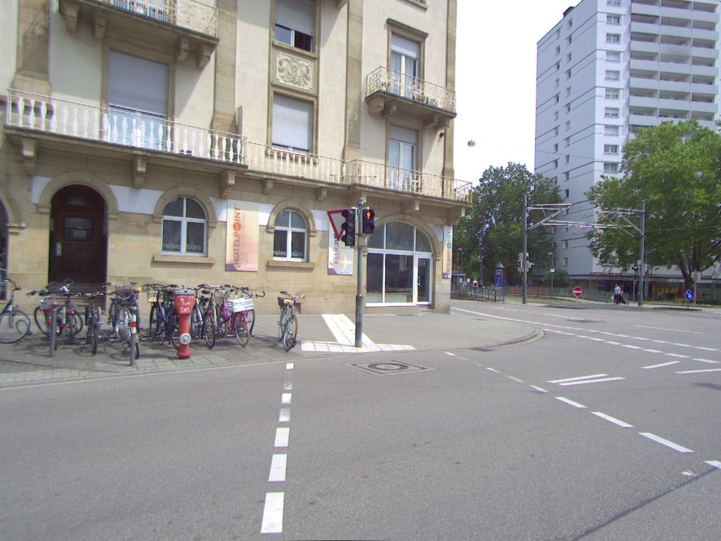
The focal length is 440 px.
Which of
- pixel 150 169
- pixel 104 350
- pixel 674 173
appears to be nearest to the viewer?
pixel 104 350

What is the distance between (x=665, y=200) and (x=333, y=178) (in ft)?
164

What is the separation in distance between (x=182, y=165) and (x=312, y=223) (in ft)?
15.8

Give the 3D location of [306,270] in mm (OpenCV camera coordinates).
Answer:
(-1970, 4, 15875)

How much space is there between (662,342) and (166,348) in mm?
11963

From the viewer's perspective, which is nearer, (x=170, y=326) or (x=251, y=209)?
(x=170, y=326)

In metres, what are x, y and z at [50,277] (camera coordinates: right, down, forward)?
(-9.93, 0.20, 13.79)

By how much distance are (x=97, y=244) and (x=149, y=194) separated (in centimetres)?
332

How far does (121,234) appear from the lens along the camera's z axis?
12.5 m

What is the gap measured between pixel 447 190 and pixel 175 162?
458 inches

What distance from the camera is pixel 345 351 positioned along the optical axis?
915cm

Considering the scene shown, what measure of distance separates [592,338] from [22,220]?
51.1 feet

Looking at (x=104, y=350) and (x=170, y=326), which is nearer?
(x=104, y=350)

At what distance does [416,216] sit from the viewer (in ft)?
61.9

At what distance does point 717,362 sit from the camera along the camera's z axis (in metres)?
8.88

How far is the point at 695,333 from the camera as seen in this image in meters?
13.8

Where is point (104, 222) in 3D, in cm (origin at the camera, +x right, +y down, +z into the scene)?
(-761, -137, 1289)

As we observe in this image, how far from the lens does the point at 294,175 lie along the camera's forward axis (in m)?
15.2

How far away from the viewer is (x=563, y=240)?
76568 mm

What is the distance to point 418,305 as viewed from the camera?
63.4ft

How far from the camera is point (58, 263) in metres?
13.9

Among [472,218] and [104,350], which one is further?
[472,218]

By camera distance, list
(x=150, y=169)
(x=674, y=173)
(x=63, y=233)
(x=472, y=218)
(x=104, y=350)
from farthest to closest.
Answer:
(x=472, y=218) → (x=674, y=173) → (x=63, y=233) → (x=150, y=169) → (x=104, y=350)
